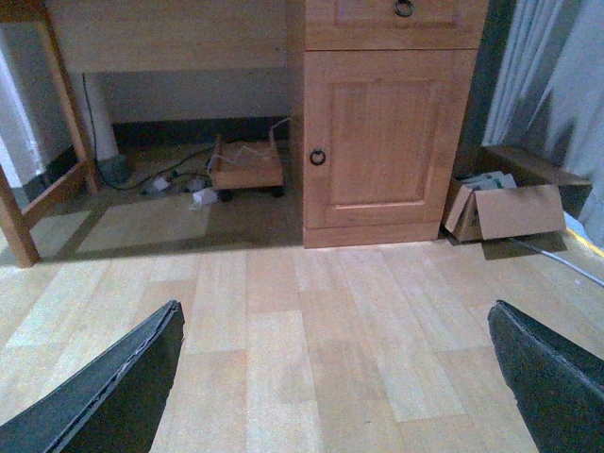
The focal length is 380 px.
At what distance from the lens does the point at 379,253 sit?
1.064 metres

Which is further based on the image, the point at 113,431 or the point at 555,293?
the point at 555,293

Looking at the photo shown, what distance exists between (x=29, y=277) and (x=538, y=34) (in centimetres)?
162.4

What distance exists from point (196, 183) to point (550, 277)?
1.222 metres

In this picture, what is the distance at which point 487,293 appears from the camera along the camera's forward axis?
2.992 feet

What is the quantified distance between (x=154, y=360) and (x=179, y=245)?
3.588 ft

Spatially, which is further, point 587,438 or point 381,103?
point 381,103

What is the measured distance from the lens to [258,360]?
0.754 meters

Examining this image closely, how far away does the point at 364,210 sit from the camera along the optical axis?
3.527 ft

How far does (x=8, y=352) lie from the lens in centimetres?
77.4

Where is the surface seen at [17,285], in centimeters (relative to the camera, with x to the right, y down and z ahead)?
(-74.7, 14.3, 97.6)

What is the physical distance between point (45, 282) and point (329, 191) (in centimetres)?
79.4

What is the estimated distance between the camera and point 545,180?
1.091 m

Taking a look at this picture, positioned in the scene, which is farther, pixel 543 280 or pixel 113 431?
pixel 543 280

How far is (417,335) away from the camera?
2.637 feet

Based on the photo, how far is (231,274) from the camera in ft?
3.275

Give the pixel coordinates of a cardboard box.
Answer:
[500,209]

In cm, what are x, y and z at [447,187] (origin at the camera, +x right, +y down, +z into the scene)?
(41.4, -12.5, 106.8)
